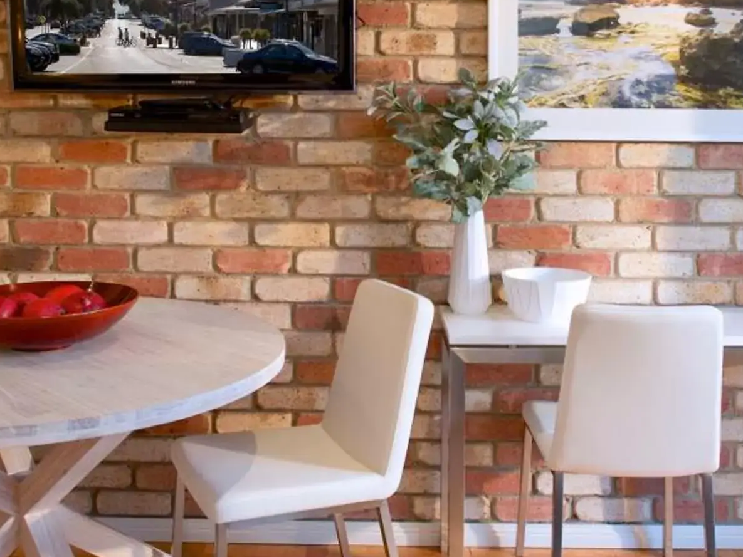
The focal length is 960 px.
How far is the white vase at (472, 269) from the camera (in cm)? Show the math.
Edges: (471, 211), (470, 316)
Real span ~ 30.9 cm
Apparent span = sqrt((471 - 470)**2 + (316 - 211)**2) = 105 px
Distance from the camera = focal length * real span / apparent span = 960 * 30.9 / 105 = 282.5 cm
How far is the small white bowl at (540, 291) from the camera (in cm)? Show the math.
Edges: (501, 288), (589, 292)
Real span ~ 24.7 cm
Apparent span = sqrt((589 - 501)**2 + (292 - 288)**2) = 88 px
Distance from the camera = focal length * real span / apparent span = 960 * 24.7 / 88 = 269.5 cm
